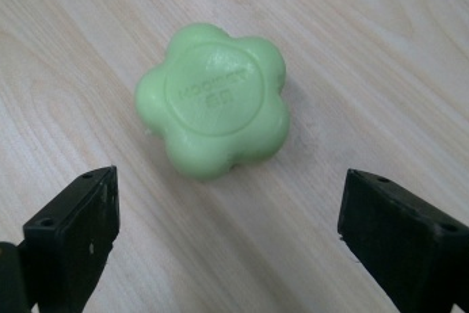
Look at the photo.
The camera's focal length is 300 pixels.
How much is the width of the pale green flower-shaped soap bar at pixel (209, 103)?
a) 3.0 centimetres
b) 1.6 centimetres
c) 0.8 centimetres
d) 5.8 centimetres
d) 5.8 centimetres
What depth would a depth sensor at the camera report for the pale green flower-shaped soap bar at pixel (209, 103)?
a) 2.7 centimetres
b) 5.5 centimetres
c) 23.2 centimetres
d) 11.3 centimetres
d) 11.3 centimetres
